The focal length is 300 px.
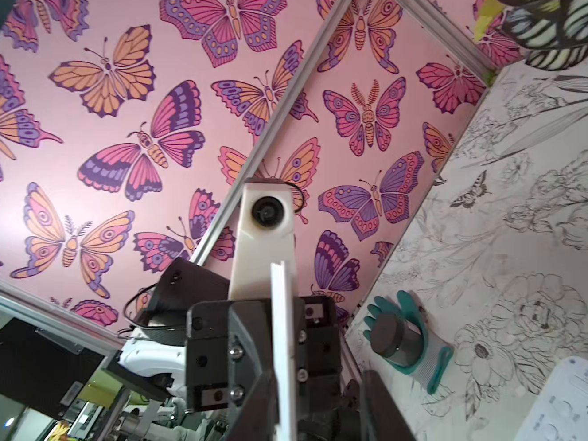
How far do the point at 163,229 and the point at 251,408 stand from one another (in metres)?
0.722

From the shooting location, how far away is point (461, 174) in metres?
0.609

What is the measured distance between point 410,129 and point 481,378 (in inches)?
22.16

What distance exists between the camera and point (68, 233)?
28.40 inches

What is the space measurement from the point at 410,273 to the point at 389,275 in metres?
0.074

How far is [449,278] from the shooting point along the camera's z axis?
50.2cm

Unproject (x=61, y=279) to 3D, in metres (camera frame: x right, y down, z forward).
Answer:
(-0.535, 0.128, 0.738)

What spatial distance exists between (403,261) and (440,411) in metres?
0.300

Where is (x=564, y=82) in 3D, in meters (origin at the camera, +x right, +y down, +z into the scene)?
(0.464, -0.220, 0.475)

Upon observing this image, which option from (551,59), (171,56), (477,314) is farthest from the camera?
(171,56)

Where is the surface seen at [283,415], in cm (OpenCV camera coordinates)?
(-0.3, 6.8, 11.3)

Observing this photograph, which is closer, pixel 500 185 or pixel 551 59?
pixel 551 59

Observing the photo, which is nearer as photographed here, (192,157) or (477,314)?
(477,314)

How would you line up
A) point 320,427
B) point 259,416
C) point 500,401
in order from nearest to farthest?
point 259,416 → point 500,401 → point 320,427

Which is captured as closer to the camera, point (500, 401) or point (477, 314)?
point (500, 401)

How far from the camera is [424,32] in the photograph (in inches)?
28.22

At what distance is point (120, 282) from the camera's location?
0.750 metres

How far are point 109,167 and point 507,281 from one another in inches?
31.52

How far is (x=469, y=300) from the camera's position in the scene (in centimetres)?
44.5

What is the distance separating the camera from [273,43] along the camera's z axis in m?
0.688

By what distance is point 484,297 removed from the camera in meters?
0.423

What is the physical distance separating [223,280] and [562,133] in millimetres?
535

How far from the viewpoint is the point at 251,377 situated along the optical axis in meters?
0.181
